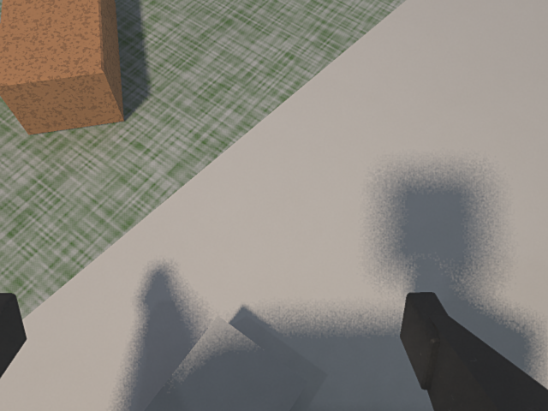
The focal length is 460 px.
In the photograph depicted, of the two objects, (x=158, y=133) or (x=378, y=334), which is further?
(x=158, y=133)

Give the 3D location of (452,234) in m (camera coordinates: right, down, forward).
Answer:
(0.073, 0.012, 0.189)

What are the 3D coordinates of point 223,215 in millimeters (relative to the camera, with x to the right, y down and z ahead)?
(-21, 4, 191)

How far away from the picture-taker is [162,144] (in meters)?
0.207

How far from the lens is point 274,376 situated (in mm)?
142

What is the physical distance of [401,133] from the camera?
213 millimetres

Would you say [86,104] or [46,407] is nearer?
[46,407]

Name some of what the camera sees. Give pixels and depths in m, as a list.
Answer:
- box (60,63): 0.185 m

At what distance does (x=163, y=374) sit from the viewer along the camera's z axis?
16.1cm

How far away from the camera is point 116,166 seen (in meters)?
0.201

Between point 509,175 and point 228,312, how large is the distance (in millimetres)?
135

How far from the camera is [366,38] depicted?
24.2cm

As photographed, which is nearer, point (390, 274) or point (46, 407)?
point (46, 407)

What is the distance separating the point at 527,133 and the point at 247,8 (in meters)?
0.155

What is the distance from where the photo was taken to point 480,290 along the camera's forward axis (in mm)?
178

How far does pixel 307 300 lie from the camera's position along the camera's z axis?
0.174 meters

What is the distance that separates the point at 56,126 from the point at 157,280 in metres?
0.087

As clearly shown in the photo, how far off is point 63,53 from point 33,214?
0.219 ft
